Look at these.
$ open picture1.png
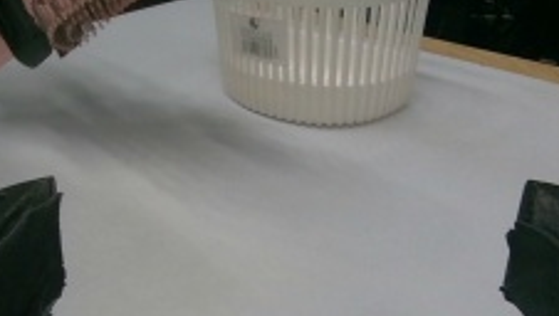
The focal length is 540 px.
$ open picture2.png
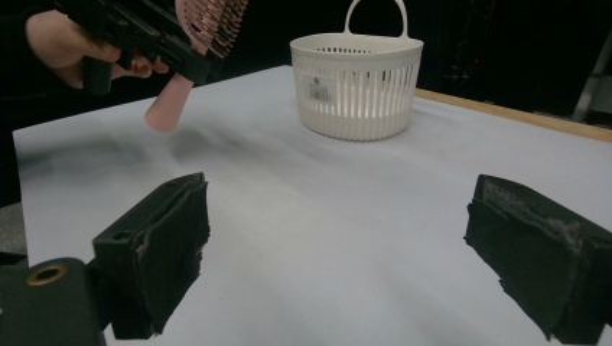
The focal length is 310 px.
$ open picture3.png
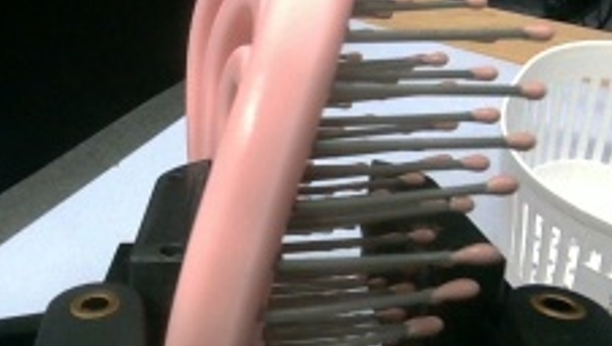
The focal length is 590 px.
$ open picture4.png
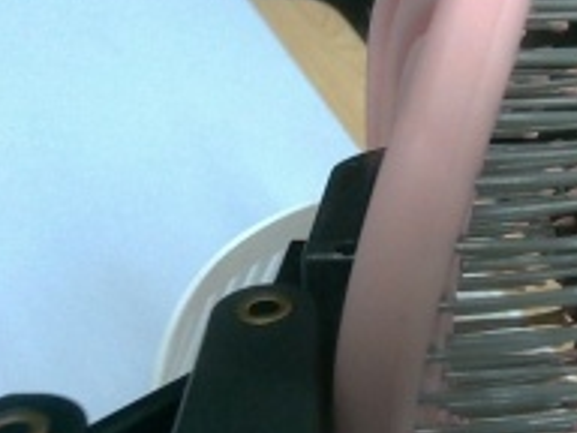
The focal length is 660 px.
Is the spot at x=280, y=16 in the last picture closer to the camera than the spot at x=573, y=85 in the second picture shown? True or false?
true
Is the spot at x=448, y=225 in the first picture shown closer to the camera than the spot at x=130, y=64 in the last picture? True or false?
true
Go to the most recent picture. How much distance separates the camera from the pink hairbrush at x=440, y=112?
5.6 centimetres
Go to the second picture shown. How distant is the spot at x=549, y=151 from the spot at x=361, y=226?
24.3 centimetres
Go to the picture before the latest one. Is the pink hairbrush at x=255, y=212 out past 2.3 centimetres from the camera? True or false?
true
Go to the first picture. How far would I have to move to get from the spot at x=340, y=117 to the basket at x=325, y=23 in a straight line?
6.6 centimetres
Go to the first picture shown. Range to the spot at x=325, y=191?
30.8 centimetres
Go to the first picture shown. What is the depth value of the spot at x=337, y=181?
31.7 centimetres
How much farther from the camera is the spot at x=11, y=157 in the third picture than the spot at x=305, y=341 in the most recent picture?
129.6 centimetres
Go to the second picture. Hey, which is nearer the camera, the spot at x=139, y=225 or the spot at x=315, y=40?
the spot at x=139, y=225
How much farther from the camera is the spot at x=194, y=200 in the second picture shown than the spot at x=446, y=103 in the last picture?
2.8 centimetres
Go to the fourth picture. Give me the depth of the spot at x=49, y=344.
24.1 centimetres
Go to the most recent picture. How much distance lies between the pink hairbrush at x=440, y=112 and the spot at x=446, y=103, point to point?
0.1 centimetres
